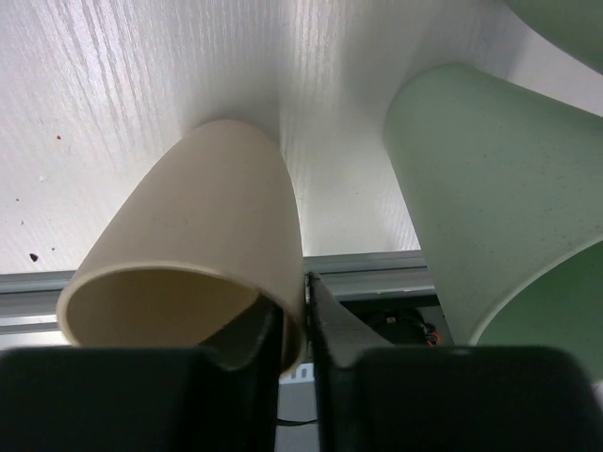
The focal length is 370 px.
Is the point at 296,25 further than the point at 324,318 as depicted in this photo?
Yes

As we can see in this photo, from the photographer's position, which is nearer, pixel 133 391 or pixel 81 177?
pixel 133 391

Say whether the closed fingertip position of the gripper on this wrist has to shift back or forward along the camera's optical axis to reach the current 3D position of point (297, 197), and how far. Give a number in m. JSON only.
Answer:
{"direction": "forward", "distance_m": 0.069}

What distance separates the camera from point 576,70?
0.185 metres

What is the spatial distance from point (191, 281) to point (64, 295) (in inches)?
2.54

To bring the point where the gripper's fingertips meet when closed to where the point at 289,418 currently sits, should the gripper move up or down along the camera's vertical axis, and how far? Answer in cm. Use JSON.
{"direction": "down", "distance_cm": 19.7}

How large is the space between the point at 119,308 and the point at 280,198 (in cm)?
6.8

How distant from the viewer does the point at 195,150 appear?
139mm

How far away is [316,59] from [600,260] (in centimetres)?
14.0

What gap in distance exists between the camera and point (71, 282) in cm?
9.5

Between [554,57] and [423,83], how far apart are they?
2.76 inches

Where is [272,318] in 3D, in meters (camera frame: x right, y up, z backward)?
(-0.007, -0.024, -0.096)

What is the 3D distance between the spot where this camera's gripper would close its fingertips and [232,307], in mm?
30

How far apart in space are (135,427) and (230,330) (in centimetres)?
5.8

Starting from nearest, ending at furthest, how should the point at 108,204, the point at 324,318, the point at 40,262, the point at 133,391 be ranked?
the point at 133,391 < the point at 324,318 < the point at 108,204 < the point at 40,262

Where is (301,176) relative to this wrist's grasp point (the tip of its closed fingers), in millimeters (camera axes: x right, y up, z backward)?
(3, 49, -60)

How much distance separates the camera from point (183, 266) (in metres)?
0.089

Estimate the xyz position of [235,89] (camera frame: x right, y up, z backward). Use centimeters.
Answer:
(-3.1, 6.5, -17.3)

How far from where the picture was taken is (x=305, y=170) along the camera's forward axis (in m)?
0.207

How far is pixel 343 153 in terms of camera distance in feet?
0.665

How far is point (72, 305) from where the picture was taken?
0.334 ft

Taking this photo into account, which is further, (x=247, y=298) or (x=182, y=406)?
(x=247, y=298)

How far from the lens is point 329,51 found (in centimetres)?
16.6

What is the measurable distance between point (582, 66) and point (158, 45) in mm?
206

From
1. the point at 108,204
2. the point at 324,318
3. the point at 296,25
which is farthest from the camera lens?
the point at 108,204

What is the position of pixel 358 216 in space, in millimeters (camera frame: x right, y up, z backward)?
(37, 7, -234)

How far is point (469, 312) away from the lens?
0.098 metres
